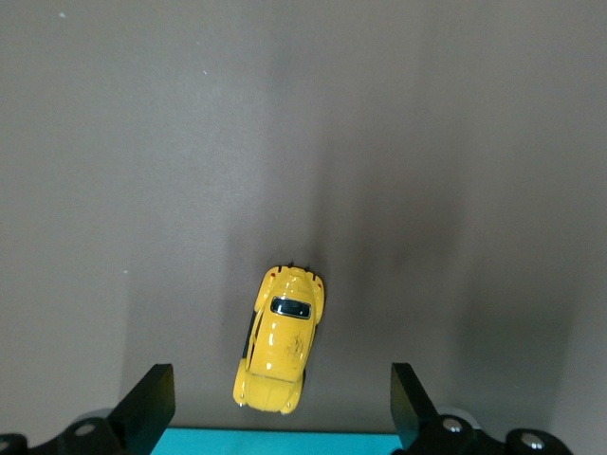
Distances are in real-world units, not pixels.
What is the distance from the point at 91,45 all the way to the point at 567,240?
0.349m

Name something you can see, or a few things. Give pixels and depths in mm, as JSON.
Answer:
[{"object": "car", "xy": [281, 349], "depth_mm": 234}]

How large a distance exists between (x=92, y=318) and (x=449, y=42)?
0.305 m

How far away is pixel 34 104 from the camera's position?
23.0 centimetres

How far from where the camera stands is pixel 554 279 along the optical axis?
269 millimetres

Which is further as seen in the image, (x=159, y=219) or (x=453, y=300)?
(x=453, y=300)

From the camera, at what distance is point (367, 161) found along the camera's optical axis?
0.249 m

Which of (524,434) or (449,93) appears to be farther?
(449,93)

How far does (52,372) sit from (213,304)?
123mm

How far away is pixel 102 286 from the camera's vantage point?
0.250 m

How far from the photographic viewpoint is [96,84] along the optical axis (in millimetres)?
231

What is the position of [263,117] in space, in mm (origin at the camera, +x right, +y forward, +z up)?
(-28, 240, 75)

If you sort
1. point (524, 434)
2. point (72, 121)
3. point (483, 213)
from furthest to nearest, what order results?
point (483, 213)
point (72, 121)
point (524, 434)

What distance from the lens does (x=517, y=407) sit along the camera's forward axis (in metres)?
0.283

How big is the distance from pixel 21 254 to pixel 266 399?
0.626ft

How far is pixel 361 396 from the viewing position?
27.4cm

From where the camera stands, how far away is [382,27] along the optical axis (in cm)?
23.6

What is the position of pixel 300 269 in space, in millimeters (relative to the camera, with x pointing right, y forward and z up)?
(-4, 252, -26)
